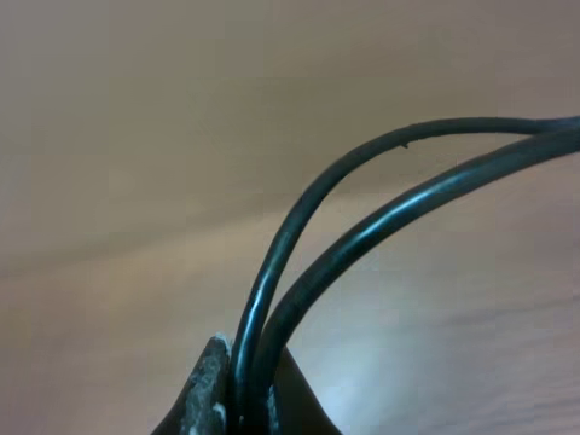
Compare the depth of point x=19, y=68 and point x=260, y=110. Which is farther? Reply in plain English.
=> Comparing how far point x=19, y=68 and point x=260, y=110 are from the camera, the farther is point x=260, y=110.
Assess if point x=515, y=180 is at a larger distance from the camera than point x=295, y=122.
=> yes
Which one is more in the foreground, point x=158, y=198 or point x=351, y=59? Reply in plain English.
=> Of point x=351, y=59 and point x=158, y=198, the one nearer the lens is point x=351, y=59.
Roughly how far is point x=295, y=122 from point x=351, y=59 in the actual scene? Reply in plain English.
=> The estimated distance from point x=351, y=59 to point x=295, y=122 is 80 millimeters.
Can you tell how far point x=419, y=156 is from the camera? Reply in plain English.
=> Judging by eye, point x=419, y=156 is 469 millimeters from the camera.
